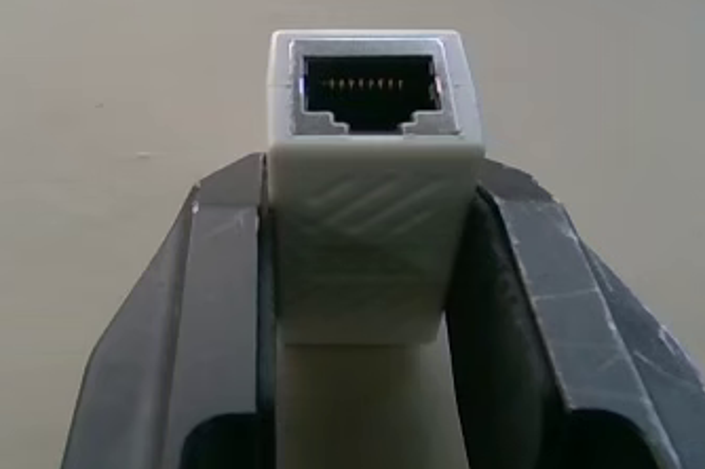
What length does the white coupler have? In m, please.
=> 0.035m
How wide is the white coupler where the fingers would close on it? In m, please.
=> 0.020m
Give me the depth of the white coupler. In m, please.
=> 0.081m
